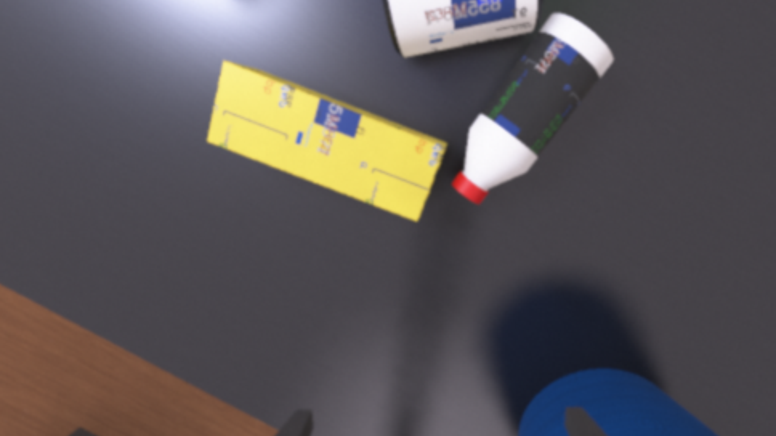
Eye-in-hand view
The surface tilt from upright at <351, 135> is 90 degrees.
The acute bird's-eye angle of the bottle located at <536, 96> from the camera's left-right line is 56 degrees.
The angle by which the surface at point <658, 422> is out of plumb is 10 degrees.
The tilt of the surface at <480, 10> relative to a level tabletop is 37 degrees.
